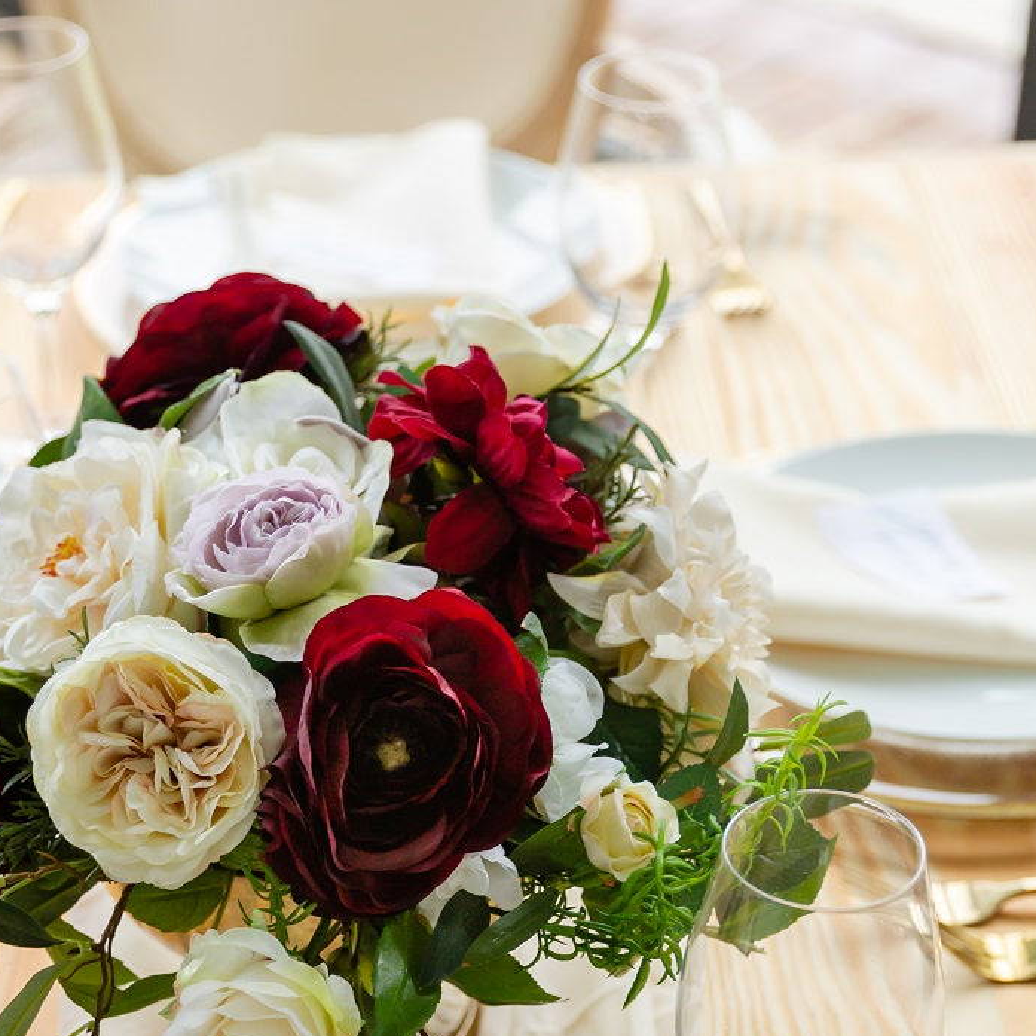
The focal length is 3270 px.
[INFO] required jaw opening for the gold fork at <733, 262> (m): 0.026
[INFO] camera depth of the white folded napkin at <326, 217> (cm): 170.3
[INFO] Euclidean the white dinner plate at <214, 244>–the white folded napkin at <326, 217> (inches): 2.4
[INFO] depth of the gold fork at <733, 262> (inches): 67.8
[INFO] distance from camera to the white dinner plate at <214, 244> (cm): 170.7
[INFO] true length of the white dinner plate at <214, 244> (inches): 9.7
